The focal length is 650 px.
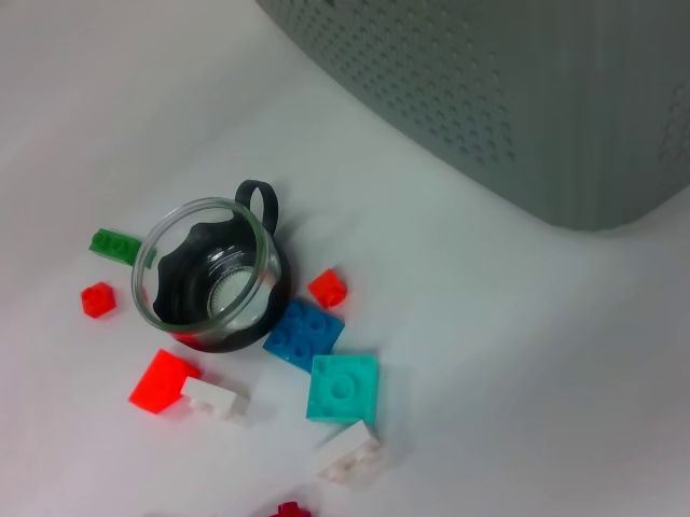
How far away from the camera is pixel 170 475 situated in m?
0.34

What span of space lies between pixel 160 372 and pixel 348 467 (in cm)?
11.5

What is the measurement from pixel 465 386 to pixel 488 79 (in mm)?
141

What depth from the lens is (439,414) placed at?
0.999ft

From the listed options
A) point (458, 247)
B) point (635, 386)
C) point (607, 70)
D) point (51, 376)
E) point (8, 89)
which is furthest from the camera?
point (8, 89)

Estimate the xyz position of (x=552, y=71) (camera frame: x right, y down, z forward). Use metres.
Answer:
(0.064, -0.061, 0.211)

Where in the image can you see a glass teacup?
(210,275)

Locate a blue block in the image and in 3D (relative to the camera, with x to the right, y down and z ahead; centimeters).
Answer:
(303, 333), at (-2.5, 3.7, 33.5)

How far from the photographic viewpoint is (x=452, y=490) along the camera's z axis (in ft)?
0.95

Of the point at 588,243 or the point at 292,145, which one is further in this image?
the point at 292,145

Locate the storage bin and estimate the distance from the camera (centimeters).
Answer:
(518, 97), 23.6 centimeters

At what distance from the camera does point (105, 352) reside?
384 millimetres

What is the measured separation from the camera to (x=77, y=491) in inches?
13.76

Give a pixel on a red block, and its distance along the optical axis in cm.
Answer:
[163,379], 34.6 cm

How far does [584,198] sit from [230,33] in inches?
11.75

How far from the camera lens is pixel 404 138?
0.38 m

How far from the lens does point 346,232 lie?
0.36 m

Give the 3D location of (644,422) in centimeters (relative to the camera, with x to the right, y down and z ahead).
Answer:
(12.2, 6.7, 27.5)

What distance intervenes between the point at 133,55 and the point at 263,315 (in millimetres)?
271

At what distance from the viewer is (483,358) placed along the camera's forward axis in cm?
30.9

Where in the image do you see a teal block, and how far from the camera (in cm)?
(343, 389), 31.4 cm
